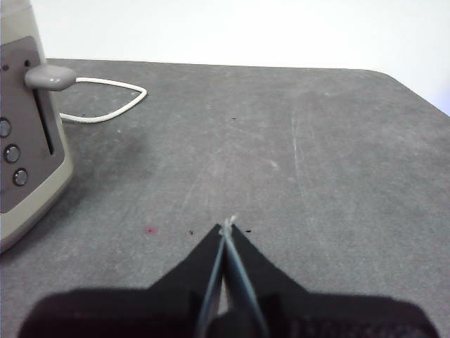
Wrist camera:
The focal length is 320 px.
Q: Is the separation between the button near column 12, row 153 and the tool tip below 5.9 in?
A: nope
